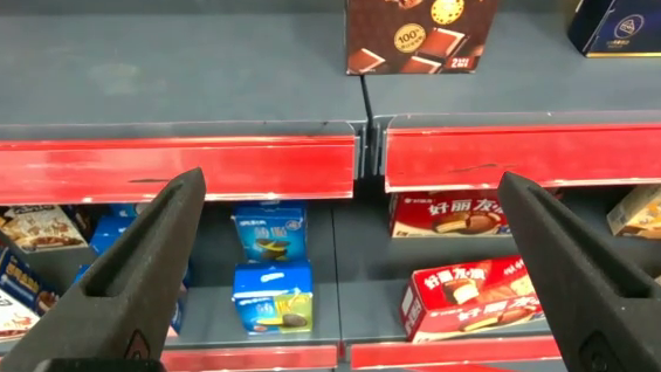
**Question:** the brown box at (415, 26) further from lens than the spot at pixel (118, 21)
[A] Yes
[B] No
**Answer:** B

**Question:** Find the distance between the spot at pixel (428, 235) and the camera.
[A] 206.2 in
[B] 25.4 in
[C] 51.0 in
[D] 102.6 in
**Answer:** B

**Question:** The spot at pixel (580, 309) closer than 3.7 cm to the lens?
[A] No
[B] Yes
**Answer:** A

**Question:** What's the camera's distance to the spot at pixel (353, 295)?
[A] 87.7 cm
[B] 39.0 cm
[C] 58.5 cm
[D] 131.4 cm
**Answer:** C

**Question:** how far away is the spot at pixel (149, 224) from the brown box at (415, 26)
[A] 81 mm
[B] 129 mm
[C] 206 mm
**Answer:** C

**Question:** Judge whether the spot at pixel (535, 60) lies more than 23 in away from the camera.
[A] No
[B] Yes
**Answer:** A

